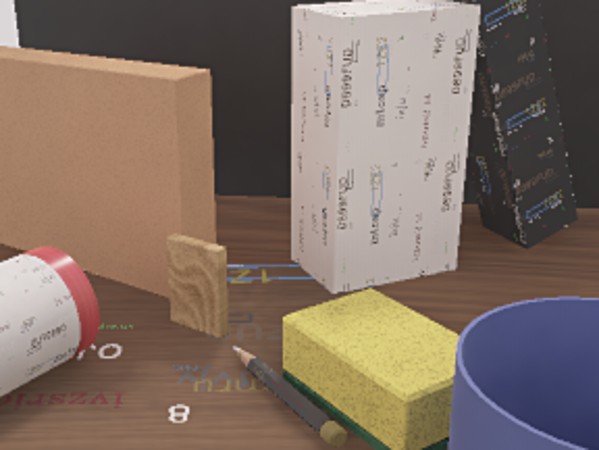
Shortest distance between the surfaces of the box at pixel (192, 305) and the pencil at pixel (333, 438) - 0.021 m
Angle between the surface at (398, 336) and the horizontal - 0 deg
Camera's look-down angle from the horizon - 21 deg
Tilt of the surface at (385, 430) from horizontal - 89 deg
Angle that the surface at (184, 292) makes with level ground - 90 deg
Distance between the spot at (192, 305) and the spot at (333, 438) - 0.146 m
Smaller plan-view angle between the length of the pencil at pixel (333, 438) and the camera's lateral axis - 57 deg
